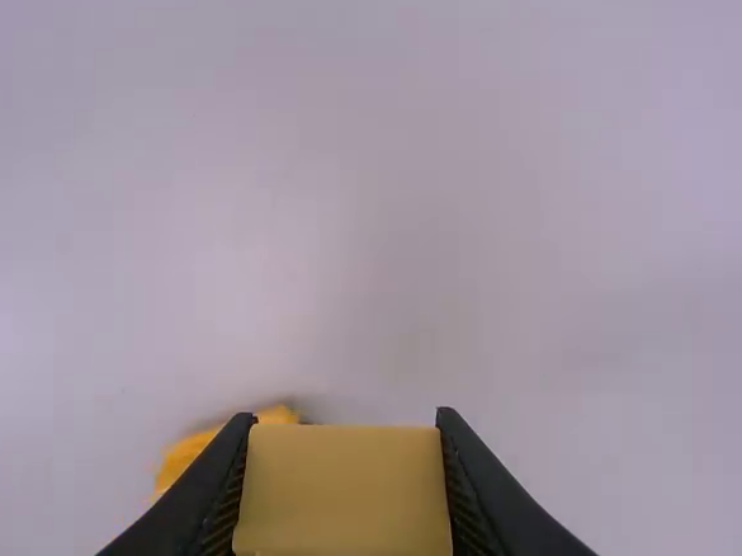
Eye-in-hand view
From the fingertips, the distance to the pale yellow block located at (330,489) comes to 18 millimeters.
